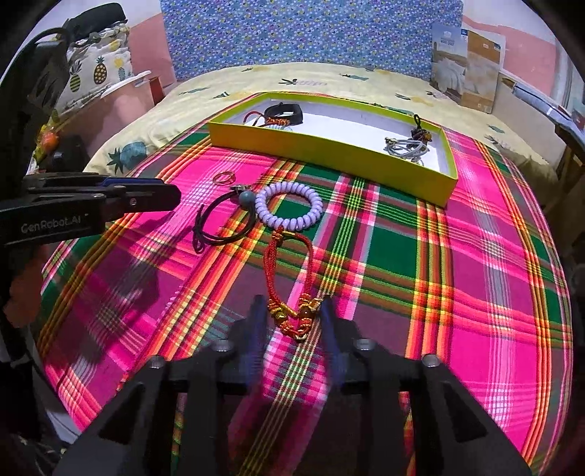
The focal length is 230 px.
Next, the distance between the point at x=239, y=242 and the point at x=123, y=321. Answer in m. 0.103 m
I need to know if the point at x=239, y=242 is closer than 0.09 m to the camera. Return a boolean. false
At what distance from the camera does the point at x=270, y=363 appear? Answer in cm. 10.6 cm
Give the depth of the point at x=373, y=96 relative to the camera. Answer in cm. 65.2 cm
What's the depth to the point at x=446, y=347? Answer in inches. 4.0 in
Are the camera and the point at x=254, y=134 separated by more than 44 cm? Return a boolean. false
